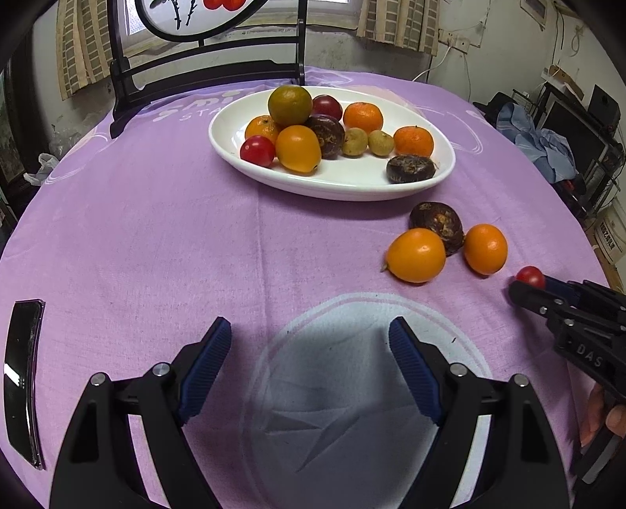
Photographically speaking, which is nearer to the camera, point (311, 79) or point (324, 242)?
point (324, 242)

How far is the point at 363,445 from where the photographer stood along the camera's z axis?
91 mm

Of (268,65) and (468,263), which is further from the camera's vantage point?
(268,65)

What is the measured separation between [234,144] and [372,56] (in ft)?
3.216

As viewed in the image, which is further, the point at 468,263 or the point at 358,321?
the point at 468,263

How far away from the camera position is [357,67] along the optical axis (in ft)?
2.649

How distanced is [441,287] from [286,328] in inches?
4.18

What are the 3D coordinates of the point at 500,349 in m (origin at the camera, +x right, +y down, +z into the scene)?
(0.130, 0.065, 0.120)

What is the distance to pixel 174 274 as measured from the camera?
0.139 m

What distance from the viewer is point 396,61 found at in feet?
2.530

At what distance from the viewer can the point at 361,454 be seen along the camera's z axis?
3.45 inches

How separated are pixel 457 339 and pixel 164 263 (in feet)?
0.654

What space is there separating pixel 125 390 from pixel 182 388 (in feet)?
0.086

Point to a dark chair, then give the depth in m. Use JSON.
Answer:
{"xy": [202, 74], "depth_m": 0.307}

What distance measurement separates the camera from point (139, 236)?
0.506 feet

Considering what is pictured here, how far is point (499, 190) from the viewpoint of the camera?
22.2 centimetres

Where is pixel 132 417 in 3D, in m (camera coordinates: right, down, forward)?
(-0.101, 0.091, 0.083)

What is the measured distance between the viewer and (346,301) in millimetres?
138

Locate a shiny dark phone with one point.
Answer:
(23,377)
